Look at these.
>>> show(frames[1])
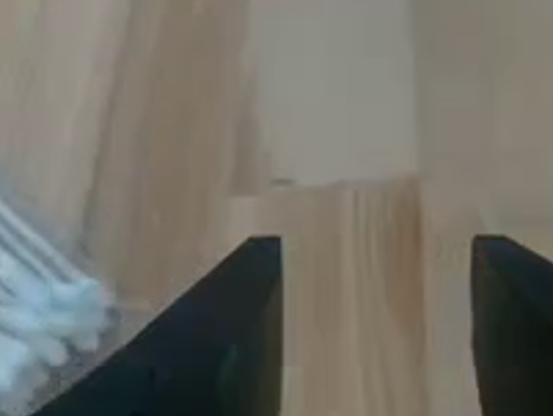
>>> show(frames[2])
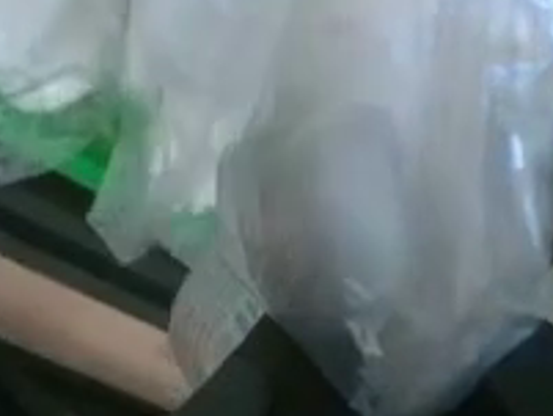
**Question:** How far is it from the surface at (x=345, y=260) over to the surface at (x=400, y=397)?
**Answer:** Roughly 1.3 cm.

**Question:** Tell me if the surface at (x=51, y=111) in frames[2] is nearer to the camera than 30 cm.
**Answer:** Yes.

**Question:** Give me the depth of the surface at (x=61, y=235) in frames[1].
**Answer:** Roughly 21.1 cm.

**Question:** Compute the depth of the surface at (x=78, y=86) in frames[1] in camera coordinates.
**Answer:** Roughly 23.9 cm.

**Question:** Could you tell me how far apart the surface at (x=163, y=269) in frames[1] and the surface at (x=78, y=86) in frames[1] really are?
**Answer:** Roughly 6.7 cm.

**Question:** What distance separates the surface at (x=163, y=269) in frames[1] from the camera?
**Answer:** Roughly 19.9 cm.

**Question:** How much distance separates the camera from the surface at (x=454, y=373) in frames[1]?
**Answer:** Roughly 16.7 cm.

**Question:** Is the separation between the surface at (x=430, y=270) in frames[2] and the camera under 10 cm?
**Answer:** Yes.

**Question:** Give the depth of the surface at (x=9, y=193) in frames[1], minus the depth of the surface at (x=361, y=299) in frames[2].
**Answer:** 14.4 cm.

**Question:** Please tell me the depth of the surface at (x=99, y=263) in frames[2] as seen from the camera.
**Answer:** Roughly 25.1 cm.

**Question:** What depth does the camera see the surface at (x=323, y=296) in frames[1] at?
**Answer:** Roughly 18.3 cm.

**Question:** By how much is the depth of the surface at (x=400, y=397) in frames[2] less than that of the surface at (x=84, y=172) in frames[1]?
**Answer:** 14.4 cm.

